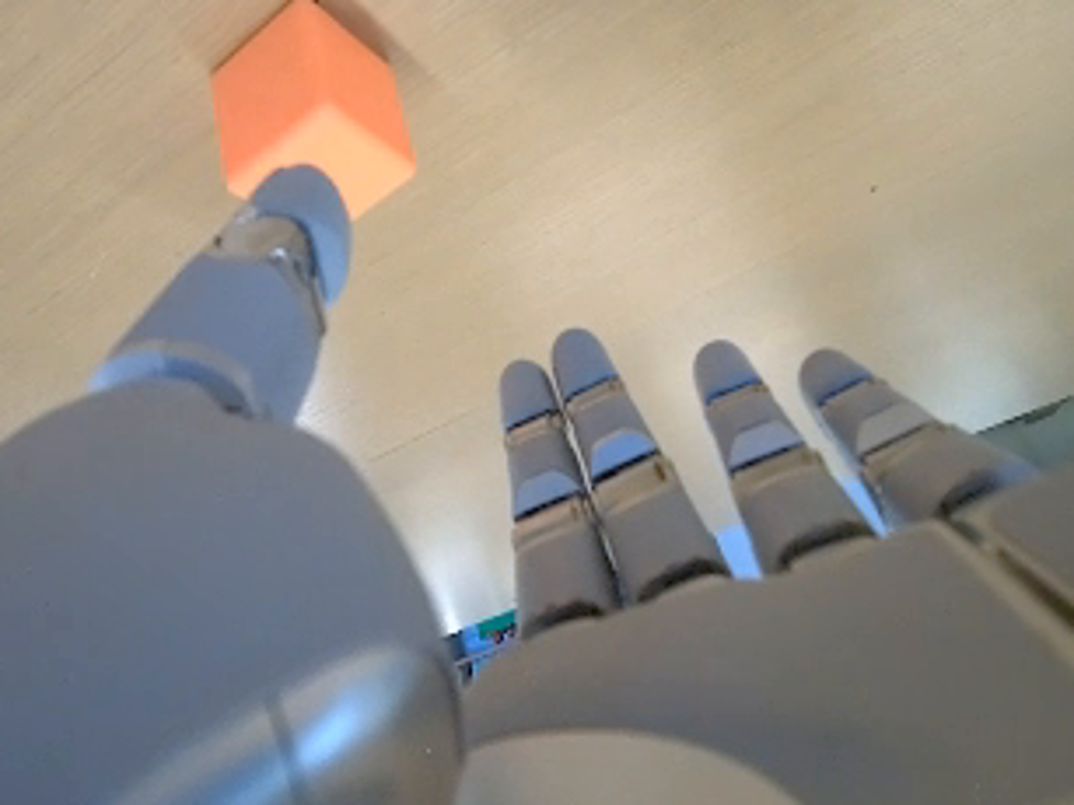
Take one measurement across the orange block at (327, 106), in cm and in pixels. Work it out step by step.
Real size ≈ 5.4 cm
Edges: (214, 121), (398, 97)
Size in pixels = √((398 - 214)² + (121 - 97)²) = 186 px
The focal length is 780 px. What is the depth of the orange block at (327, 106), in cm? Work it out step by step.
Depth = focal length × real size / size in pixels = 780 × 5.4 / 186 = 22.6 cm
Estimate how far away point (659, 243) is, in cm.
39.7
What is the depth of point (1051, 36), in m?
0.329
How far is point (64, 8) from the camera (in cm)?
20.9
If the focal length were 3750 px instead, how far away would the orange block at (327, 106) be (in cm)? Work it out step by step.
Depth = focal length × real size / size in pixels = 3750 × 5.4 / 186 = 108.9 cm
